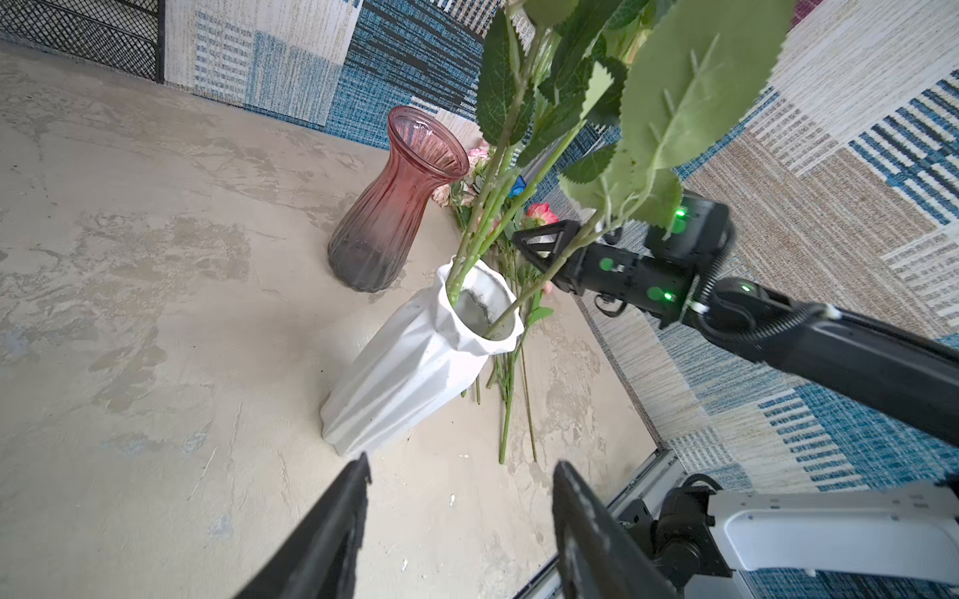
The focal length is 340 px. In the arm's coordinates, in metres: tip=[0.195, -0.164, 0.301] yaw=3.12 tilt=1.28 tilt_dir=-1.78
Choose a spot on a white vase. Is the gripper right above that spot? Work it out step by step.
White vase: at (421, 360)
Where the gripper would land: (260, 579)
Error right in the picture ≈ 0.030 m
Error up in the picture ≈ 0.095 m
Picture right, in the arm's axes = (cos(yaw), sin(yaw)) = (cos(3.12), sin(3.12)) = (-1.000, 0.022)
Picture up, in the arm's axes = (-sin(yaw), cos(yaw)) = (-0.022, -1.000)
Move = error right × picture right + error up × picture up = 0.030 × (-1.000, 0.022) + 0.095 × (-0.022, -1.000) = (-0.032, -0.094) m
New position = tip + move = (0.195, -0.164) + (-0.032, -0.094) = (0.163, -0.258) m
Distance to move = √((-0.032)² + (-0.094)²) = 0.099 m
Lined up (within 0.02 m)? 0.099 ≥ 0.02, so no
